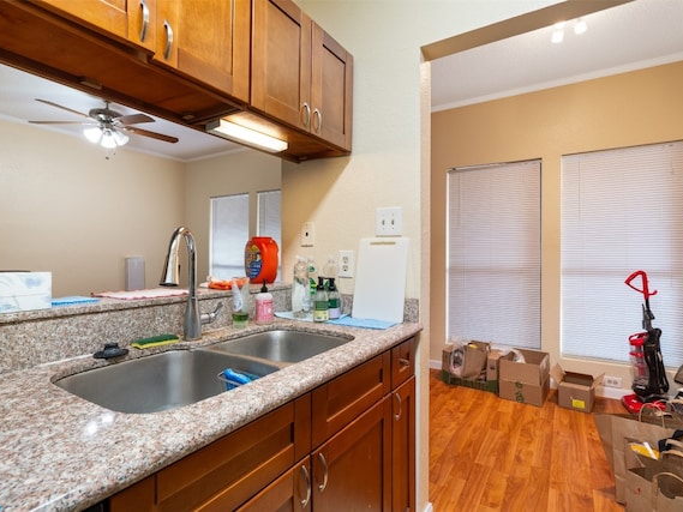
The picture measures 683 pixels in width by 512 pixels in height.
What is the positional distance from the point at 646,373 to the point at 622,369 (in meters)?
0.28

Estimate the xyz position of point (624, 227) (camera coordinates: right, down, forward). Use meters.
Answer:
(2.34, -0.24, 2.65)

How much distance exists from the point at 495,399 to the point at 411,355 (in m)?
1.81

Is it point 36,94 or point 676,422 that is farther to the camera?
point 36,94

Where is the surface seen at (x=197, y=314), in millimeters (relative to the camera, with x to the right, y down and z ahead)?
(-499, 205, 1187)

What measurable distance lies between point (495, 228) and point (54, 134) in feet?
13.8

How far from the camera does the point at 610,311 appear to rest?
2712mm

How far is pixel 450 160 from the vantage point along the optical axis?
3.38 metres

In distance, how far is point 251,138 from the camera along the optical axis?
4.55 feet

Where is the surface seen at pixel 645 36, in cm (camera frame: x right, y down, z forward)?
(215, -156, 227)

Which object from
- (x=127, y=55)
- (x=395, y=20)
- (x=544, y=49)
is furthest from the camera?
(x=544, y=49)

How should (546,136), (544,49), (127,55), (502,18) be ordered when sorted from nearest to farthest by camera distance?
(127,55), (502,18), (544,49), (546,136)

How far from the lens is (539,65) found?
266cm

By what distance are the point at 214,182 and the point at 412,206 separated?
2.84 metres

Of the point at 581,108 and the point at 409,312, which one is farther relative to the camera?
the point at 581,108

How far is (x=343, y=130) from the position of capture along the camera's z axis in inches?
62.3

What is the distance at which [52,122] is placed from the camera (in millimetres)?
2461

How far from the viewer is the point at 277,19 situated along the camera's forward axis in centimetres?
123

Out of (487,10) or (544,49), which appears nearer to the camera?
(487,10)

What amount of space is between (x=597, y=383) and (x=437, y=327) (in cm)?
138

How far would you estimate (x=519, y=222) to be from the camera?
3.07 m

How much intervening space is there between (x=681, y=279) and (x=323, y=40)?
3.09 metres

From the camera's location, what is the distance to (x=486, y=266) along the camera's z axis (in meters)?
3.24
